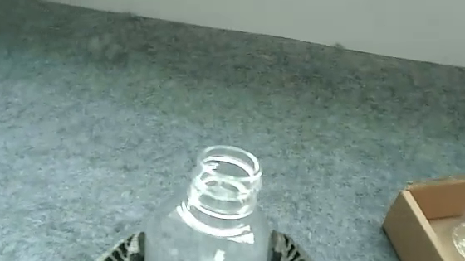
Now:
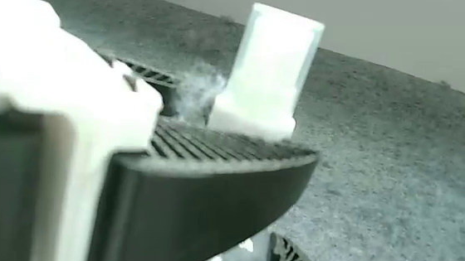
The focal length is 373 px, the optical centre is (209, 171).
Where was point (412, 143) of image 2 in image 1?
[312, 116]
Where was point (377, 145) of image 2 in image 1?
[282, 125]
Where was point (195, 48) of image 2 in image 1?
[102, 57]
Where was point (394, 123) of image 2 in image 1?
[296, 99]
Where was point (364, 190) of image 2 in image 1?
[273, 173]
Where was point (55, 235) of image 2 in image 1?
out of view
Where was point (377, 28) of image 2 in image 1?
[270, 4]
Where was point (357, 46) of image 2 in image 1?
[257, 23]
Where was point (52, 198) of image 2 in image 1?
out of view
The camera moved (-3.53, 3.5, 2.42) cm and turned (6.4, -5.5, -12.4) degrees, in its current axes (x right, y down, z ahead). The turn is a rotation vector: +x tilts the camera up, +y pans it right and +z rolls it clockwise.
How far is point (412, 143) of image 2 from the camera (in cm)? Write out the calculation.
In image 1: (312, 116)
Lens distortion: small
Without the rotation = (312, 116) rotated by (-6.4, 5.5, 12.4) degrees = (356, 184)
Disparity in x = 356 - 412 = -56 px
Pixels from centre = 356 - 209 = 147 px
Depth = (focal length · move right - pixels from centre · move ahead) / disparity = (373 · (-3.53) - 147 · 2.42) / (-56) = (-1316.69 - 355.74) / (-56) = -1672.43 / (-56) = 29.9 cm
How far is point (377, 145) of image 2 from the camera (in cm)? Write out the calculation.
In image 1: (282, 125)
Lens distortion: small
Without the rotation = (282, 125) rotated by (-6.4, 5.5, 12.4) degrees = (323, 187)
Disparity in x = 323 - 377 = -54 px
Pixels from centre = 323 - 209 = 114 px
Depth = (focal length · move right - pixels from centre · move ahead) / disparity = (373 · (-3.53) - 114 · 2.42) / (-54) = (-1316.69 - 275.88) / (-54) = -1592.57 / (-54) = 29.5 cm
